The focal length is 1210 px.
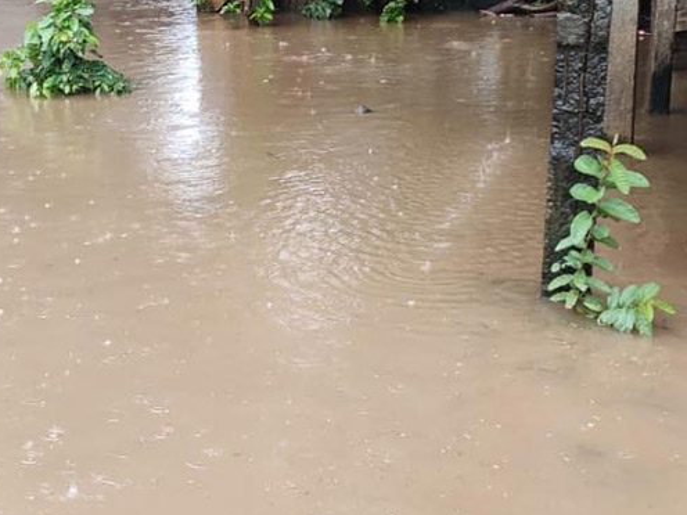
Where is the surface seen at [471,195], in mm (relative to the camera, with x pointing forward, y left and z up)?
(6519, -666, 332)

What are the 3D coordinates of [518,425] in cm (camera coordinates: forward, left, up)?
(398, -55, -53)

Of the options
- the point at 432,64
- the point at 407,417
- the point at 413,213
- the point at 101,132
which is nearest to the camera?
the point at 407,417

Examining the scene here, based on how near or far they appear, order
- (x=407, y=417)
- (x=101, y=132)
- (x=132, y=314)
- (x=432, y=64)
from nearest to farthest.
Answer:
(x=407, y=417) → (x=132, y=314) → (x=101, y=132) → (x=432, y=64)

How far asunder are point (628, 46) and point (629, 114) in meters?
0.44

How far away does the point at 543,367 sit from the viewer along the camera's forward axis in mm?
4395

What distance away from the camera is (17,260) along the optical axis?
5.47 m

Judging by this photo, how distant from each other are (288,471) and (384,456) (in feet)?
1.00

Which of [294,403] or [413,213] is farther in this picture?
[413,213]

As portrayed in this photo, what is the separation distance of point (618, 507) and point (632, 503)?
50 millimetres

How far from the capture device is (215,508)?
3.47 meters

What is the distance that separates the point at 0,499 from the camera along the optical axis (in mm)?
3490

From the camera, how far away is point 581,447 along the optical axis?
3842 millimetres

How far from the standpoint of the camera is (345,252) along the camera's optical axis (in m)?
5.63

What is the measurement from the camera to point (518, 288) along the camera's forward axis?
5.16m

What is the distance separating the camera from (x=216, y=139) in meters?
7.81

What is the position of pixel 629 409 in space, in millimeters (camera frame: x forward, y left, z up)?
(4102, -913, -485)

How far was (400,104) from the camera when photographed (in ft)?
28.8

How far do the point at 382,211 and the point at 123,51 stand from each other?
20.0 feet

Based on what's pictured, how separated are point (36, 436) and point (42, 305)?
117 cm

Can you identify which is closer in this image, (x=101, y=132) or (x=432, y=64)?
(x=101, y=132)

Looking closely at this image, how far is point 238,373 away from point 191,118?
4.39 m

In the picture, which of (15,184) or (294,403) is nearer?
(294,403)
